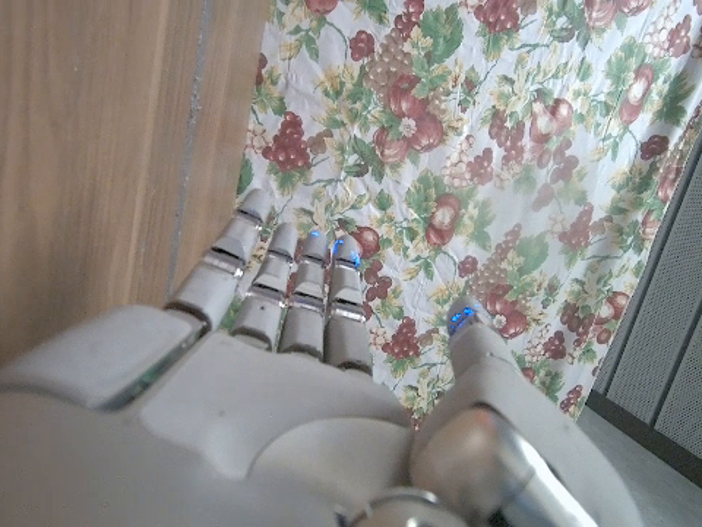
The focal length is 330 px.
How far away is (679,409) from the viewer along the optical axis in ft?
3.695

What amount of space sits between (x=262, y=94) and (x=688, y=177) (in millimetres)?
1567

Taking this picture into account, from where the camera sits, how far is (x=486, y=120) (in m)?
0.603

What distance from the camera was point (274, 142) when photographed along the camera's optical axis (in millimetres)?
568

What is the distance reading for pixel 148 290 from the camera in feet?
0.945

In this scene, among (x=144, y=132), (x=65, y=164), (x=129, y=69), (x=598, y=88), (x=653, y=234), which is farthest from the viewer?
(x=653, y=234)

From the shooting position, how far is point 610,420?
1.328 m

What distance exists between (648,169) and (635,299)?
937mm

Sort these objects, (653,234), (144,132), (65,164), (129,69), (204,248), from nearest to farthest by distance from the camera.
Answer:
(65,164) → (129,69) → (144,132) → (204,248) → (653,234)

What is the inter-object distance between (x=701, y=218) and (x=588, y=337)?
893 mm

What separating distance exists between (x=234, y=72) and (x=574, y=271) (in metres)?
0.717

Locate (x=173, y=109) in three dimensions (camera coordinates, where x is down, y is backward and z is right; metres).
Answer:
(-0.115, -0.268, -0.144)

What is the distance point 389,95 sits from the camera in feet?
1.888

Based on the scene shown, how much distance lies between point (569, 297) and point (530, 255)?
0.463 ft

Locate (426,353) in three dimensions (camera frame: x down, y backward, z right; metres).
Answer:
(0.178, -0.692, 0.160)

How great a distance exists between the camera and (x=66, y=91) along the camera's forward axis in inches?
6.13

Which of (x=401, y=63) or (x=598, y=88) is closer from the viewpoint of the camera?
(x=401, y=63)

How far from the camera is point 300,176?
0.583 m

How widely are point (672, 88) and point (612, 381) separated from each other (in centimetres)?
114.8

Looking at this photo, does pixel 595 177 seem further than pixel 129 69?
Yes

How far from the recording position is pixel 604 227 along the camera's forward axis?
68.3 centimetres

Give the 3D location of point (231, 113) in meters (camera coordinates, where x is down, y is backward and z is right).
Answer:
(-0.183, -0.440, -0.158)

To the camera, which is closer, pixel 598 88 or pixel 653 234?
pixel 598 88
